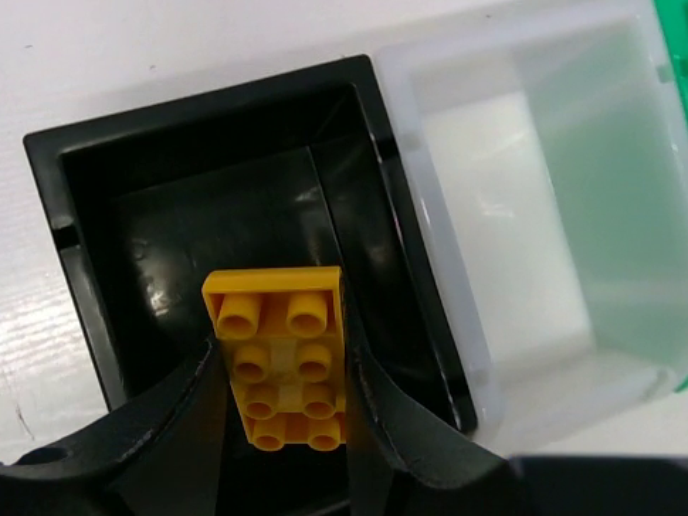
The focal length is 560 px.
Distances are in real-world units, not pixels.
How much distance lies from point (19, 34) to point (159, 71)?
0.205ft

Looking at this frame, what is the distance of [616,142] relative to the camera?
255 mm

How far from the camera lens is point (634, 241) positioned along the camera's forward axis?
0.260m

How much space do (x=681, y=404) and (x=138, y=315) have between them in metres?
0.298

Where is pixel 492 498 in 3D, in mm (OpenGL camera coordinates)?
(11, -17, -39)

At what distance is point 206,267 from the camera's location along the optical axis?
0.836 feet

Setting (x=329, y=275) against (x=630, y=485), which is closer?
(x=630, y=485)

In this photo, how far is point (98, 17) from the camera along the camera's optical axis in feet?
0.825

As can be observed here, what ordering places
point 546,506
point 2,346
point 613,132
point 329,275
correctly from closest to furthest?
1. point 546,506
2. point 329,275
3. point 2,346
4. point 613,132

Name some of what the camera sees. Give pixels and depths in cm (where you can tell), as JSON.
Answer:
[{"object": "white bin", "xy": [453, 213]}, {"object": "black bin", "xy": [85, 271], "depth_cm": 17.0}]

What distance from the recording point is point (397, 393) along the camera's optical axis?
10.4cm

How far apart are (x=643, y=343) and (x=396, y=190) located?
0.516 feet

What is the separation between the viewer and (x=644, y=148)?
0.792ft

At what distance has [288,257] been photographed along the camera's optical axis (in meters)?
0.265

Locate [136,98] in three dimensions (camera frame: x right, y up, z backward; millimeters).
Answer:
(-96, 74, -254)

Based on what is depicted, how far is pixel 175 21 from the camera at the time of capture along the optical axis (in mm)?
260

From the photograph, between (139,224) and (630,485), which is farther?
(139,224)

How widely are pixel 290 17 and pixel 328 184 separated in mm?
85
